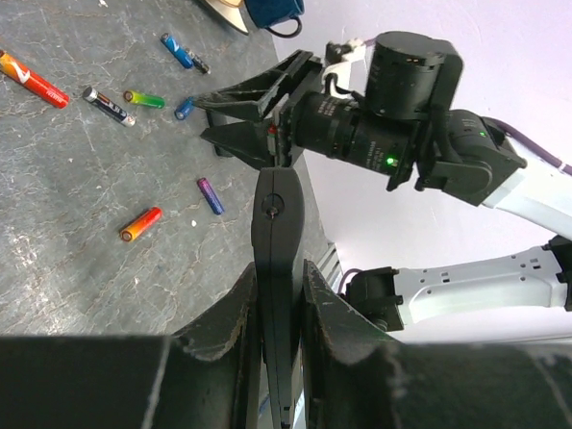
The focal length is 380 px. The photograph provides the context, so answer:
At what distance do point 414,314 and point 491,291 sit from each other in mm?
97

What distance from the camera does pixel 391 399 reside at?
0.035 metres

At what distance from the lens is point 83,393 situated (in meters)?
0.031

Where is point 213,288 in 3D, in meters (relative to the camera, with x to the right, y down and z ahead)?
(-0.072, 0.073, 0.374)

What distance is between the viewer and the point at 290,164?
1.269 feet

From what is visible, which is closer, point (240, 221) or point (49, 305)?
point (49, 305)

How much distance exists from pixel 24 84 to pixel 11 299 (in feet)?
0.419

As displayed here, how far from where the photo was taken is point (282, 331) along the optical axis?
0.111 metres

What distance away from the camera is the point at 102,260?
0.257 m

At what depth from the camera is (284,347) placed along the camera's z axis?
117 mm

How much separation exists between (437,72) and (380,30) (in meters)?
0.525

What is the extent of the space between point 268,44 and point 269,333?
733mm

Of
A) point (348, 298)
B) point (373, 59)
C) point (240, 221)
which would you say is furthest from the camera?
point (348, 298)

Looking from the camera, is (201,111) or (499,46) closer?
(201,111)

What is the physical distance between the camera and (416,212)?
796 mm

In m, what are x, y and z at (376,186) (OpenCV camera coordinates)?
(0.192, -0.060, 0.804)

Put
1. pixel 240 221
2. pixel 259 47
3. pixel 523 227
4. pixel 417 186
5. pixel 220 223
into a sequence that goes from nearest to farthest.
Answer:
pixel 417 186
pixel 220 223
pixel 240 221
pixel 259 47
pixel 523 227

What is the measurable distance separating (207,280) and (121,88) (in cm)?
18.7

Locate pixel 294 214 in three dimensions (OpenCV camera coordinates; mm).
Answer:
(2, 0, 99)

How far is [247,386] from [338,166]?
751 millimetres

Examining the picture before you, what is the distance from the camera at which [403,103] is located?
310mm

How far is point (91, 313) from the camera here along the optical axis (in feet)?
0.785

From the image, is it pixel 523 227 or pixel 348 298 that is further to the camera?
pixel 523 227
